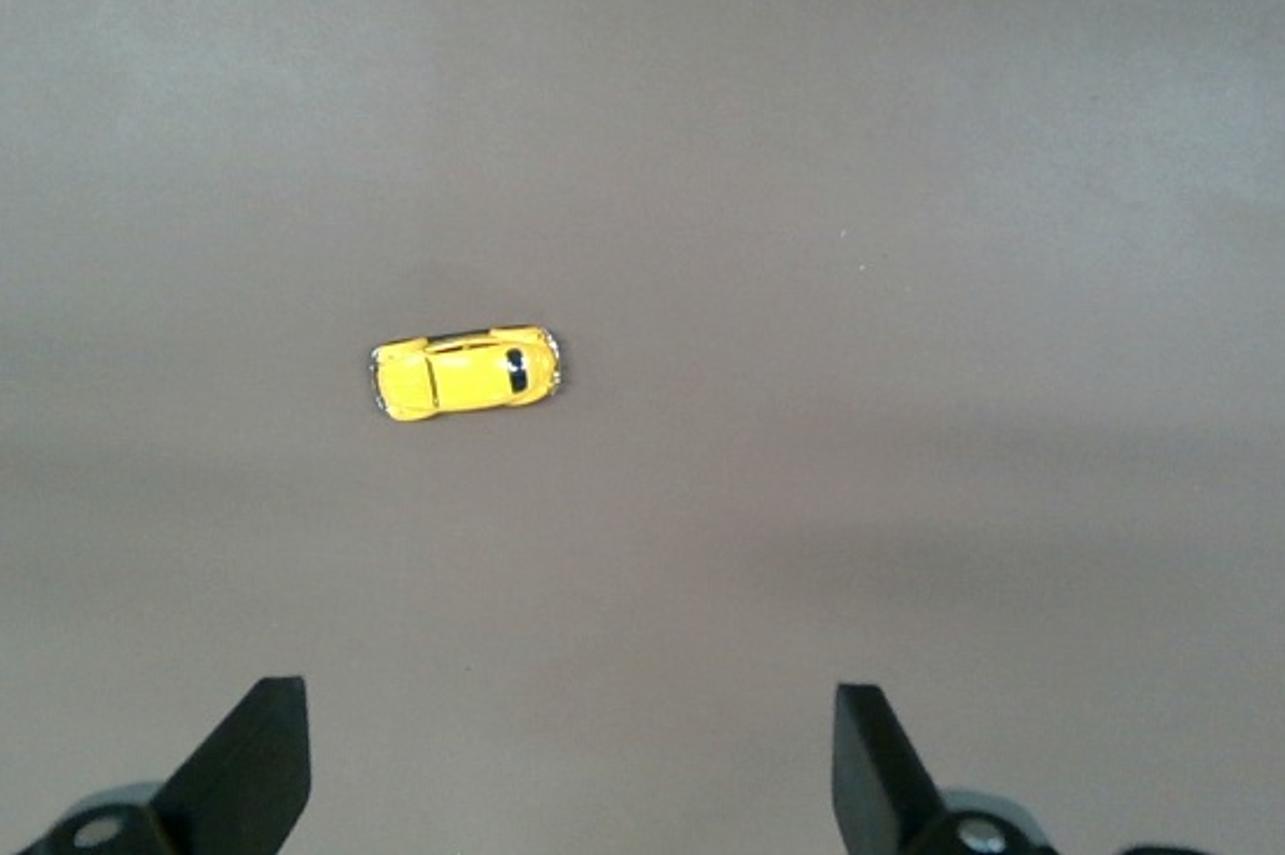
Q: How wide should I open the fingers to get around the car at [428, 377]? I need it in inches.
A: 1.7 inches, roughly.
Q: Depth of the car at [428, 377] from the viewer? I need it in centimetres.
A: Close to 52.5 centimetres.
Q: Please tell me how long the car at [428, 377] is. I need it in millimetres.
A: About 109 millimetres.
